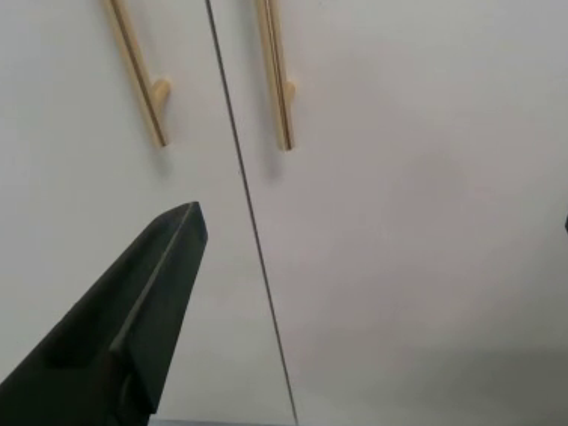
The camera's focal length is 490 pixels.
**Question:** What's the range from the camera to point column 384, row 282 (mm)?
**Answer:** 415 mm.

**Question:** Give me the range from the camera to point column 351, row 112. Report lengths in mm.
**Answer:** It's roughly 304 mm from the lens.

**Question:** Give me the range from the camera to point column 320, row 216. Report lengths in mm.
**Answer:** 371 mm.

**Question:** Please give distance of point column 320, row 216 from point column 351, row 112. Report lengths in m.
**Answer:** About 0.094 m apart.

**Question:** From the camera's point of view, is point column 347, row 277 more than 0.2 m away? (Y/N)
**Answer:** Y

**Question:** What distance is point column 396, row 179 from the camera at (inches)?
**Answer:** Roughly 13.2 in.

